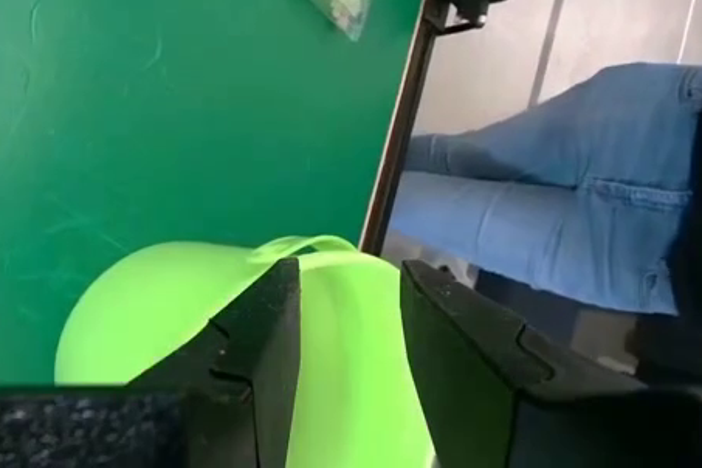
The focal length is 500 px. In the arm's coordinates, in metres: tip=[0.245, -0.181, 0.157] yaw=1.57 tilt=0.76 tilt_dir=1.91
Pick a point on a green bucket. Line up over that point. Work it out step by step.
Green bucket: at (149, 304)
Spot straight below the gripper: (98, 205)
Error right in the image ≈ -0.005 m, ignoring height (the point only appears right of the landing spot because of the viewpoint)
Error up in the image ≈ -0.029 m
Image right, in the arm's axes = (cos(yaw), sin(yaw)) = (cos(1.57), sin(1.57)) = (0.001, 1.000)
Image up, in the arm's axes = (-sin(yaw), cos(yaw)) = (-1.000, 0.001)
Move = error right · image right + error up · image up = -0.005 · (0.001, 1.000) + (-0.029) · (-1.000, 0.001) = (0.029, -0.005) m
New position = tip + move = (0.245, -0.181) + (0.029, -0.005) = (0.274, -0.186) m
Length of the move = √(0.029² + (-0.005)²) = 0.029 m
Already lined up (within 0.02 m)? 0.029 ≥ 0.02, so no
